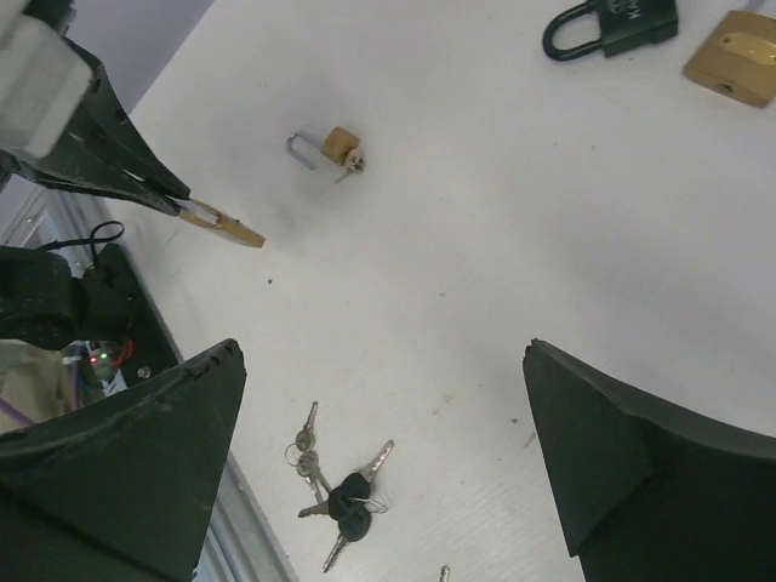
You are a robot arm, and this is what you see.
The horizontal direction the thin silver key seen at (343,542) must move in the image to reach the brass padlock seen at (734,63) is right.
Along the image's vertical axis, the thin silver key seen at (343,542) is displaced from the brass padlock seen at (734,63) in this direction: down.
